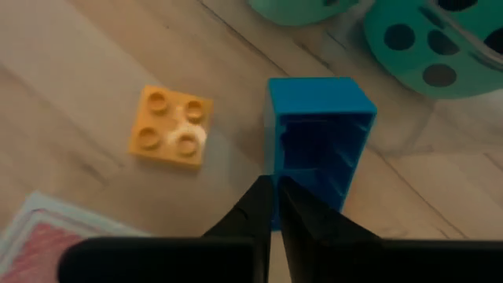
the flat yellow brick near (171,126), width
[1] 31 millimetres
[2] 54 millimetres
1
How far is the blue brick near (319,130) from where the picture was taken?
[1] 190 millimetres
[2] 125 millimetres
2
